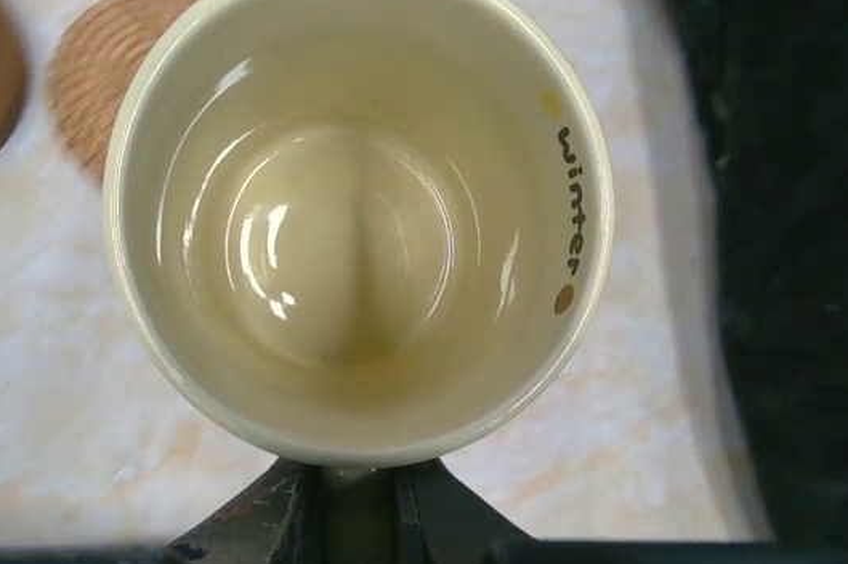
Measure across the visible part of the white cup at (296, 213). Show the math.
True size ≈ 7.5 cm
Endpoints: (106, 213), (611, 213)
Size in pixels = 611 − 106 = 505 px
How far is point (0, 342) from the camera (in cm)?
25.4
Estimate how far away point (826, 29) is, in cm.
24.4
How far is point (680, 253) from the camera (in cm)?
32.6
